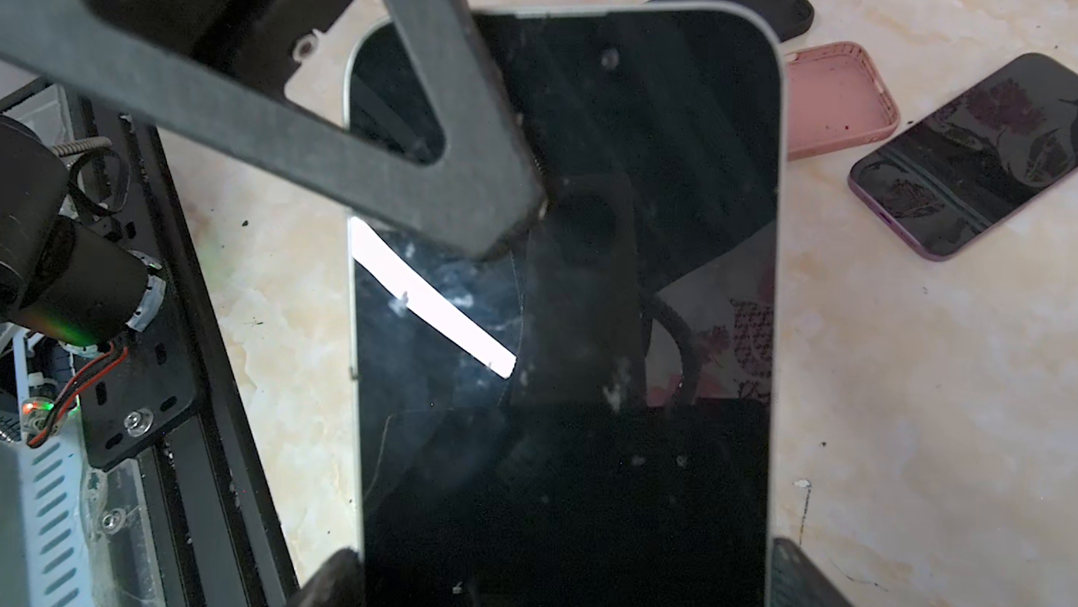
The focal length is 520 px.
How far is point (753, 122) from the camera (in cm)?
8.3
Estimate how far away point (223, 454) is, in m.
0.310
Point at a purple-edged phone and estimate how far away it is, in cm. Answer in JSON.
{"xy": [989, 154], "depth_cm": 29.7}
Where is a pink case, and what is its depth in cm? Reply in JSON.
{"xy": [837, 98], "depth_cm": 33.8}
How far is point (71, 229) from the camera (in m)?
0.301
